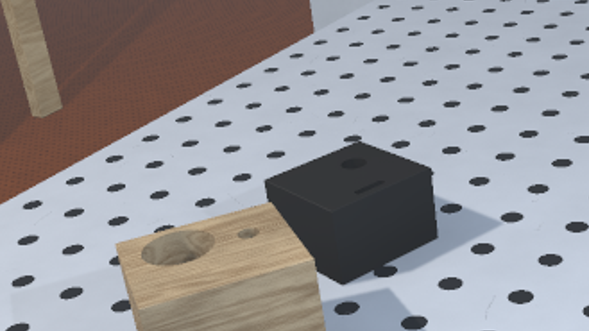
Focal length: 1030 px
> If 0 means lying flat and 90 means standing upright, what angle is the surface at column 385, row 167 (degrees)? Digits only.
0
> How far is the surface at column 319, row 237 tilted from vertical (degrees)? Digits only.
0
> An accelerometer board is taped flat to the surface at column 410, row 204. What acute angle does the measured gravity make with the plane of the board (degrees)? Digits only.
0
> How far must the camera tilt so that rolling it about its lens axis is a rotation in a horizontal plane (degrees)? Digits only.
67
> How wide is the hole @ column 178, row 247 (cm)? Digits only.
3.8
